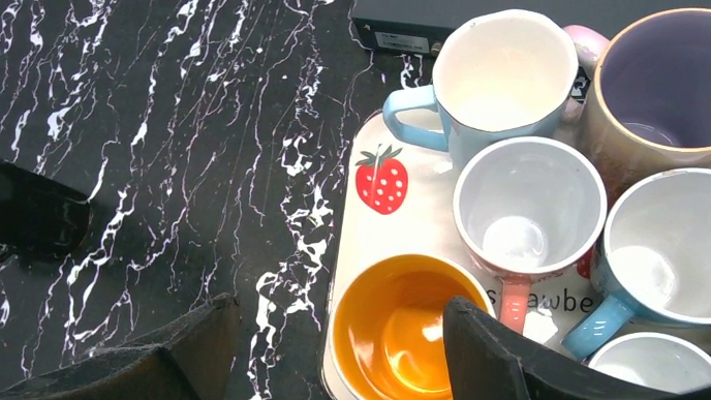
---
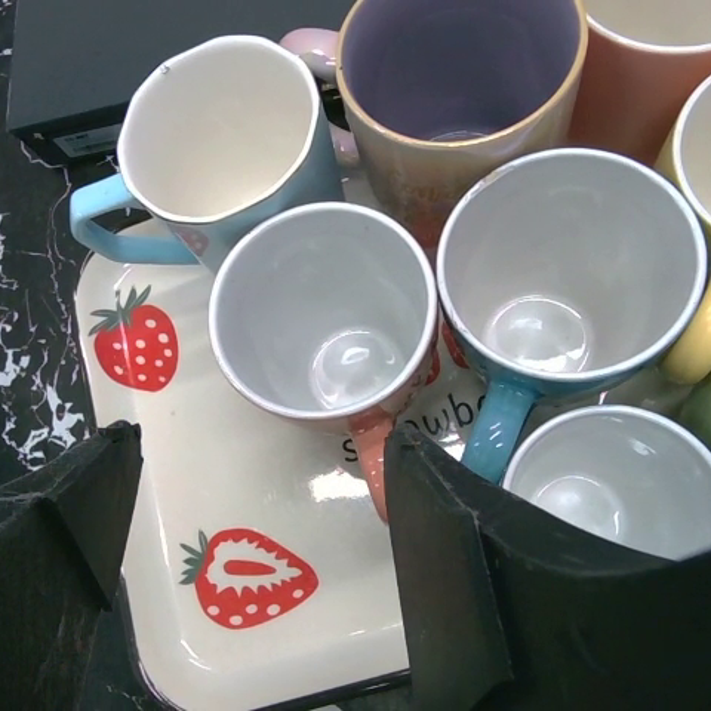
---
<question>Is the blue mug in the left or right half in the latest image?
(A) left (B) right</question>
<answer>A</answer>
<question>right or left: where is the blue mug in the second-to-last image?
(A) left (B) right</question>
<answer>B</answer>
